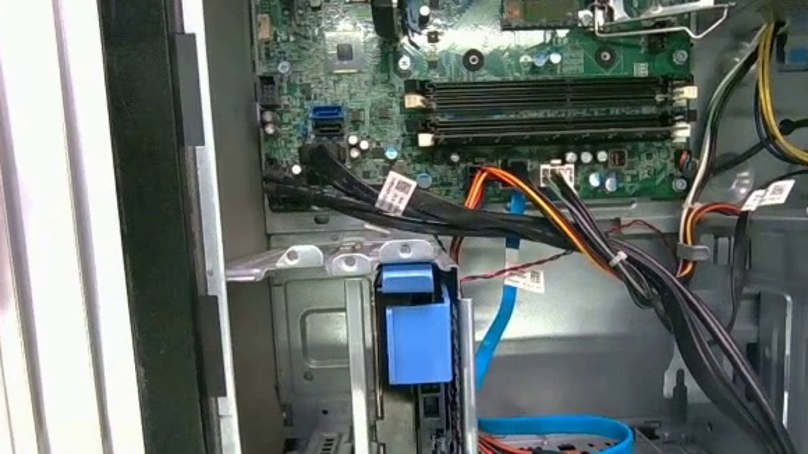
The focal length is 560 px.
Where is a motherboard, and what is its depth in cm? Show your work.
Position in the image: (442, 55)
Opposite edges: (257, 65), (690, 65)
Size in pixels = 690 - 257 = 433 px
Physical size ≈ 24.7 cm
Distance from the camera = focal length · physical size / size in pixels = 560 · 24.7 / 433 = 31.9 cm
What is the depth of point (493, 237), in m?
0.27
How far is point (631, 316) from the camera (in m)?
0.35
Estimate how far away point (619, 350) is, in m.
0.35
